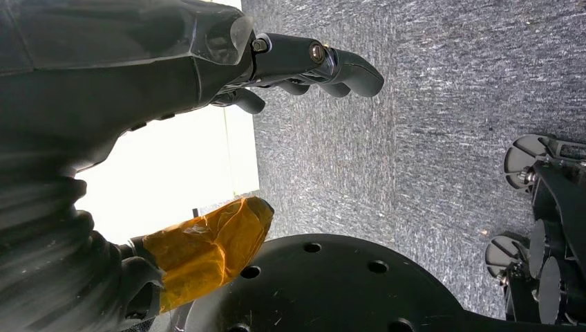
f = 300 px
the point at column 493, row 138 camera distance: 49 cm
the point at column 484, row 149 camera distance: 50 cm
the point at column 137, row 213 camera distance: 111 cm
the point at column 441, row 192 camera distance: 59 cm
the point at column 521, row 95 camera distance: 44 cm
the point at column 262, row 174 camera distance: 124 cm
